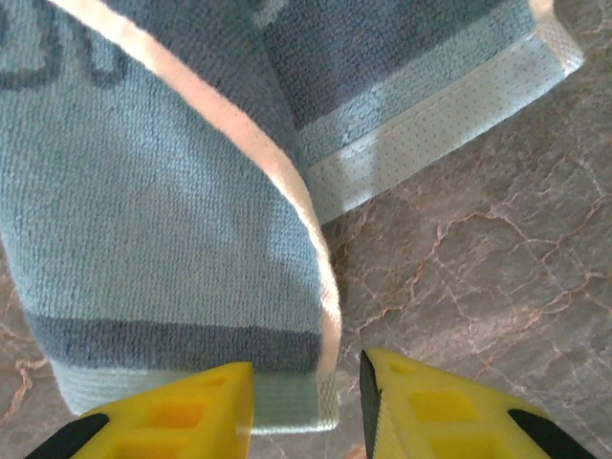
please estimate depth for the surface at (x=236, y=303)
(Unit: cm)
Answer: 10.0 cm
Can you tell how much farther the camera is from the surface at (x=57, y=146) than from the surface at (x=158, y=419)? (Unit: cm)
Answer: 2.3 cm
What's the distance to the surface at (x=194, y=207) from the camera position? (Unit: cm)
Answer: 9.9 cm
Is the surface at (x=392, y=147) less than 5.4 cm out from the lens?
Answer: no
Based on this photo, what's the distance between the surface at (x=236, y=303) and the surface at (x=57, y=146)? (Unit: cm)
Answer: 6.0 cm
